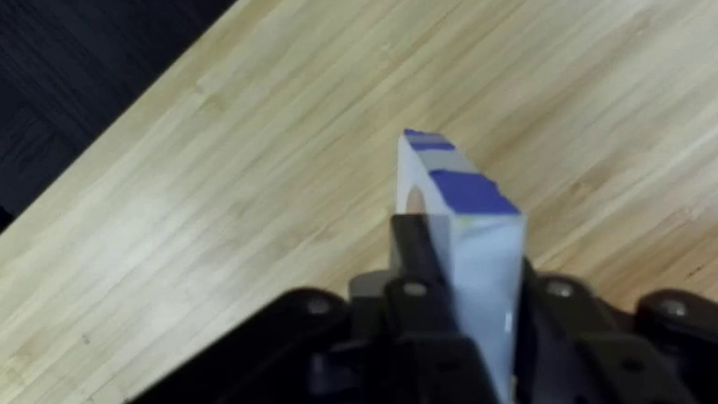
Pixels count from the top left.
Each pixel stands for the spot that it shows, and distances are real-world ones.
Based on this photo, what's the distance between the spot at pixel x=11, y=385 and the spot at pixel x=177, y=132?

roughly 0.135 m

Measure the spot at pixel x=142, y=233 to the spot at pixel x=291, y=68, straight line.

roughly 0.087 m

Please report the distance between the lens and the spot at pixel x=113, y=102.

roughly 1.079 m

Can you tell how far the spot at pixel x=142, y=233 is from the camera?

roughly 0.256 m

The spot at pixel x=670, y=31 is how far from the camera?

roughly 0.226 m

Quick check: how far is the spot at pixel x=670, y=31 from the spot at pixel x=517, y=294?

roughly 0.138 m

Range to the spot at pixel x=177, y=132?

roughly 0.243 m

